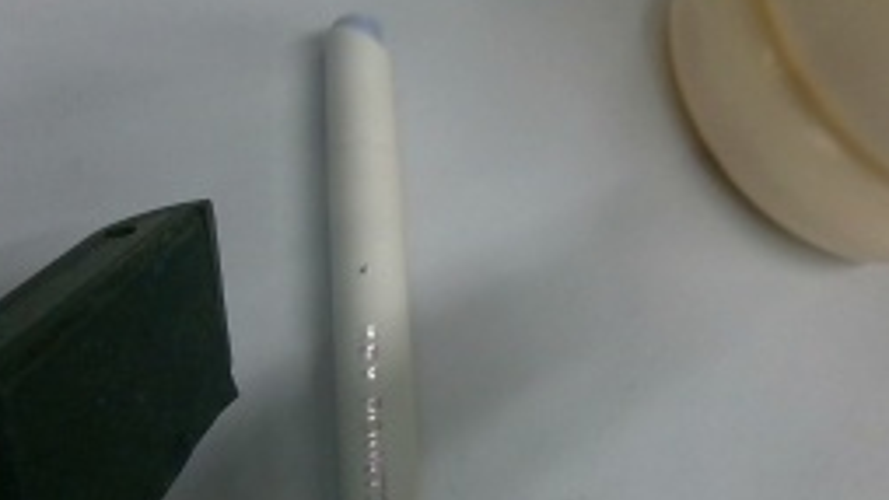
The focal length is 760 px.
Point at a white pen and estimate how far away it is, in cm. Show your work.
Pixel: (369, 344)
Endpoints: (335, 322), (408, 318)
Apparent size = sqrt((408 - 335)^2 + (322 - 318)^2) = 73 px
Actual size ≈ 1.2 cm
Depth = focal length * actual size / apparent size = 760 * 1.2 / 73 = 12.5 cm
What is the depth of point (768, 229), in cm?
18.7
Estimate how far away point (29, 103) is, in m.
0.124
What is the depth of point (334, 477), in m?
0.123
